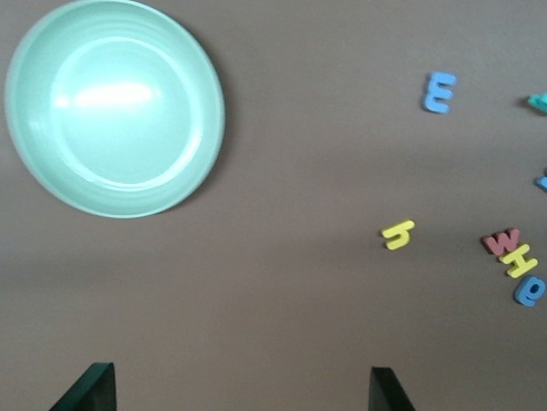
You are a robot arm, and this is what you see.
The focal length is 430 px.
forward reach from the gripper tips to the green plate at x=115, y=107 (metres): 0.270
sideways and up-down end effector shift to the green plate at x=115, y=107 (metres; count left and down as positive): 0.142, -0.153
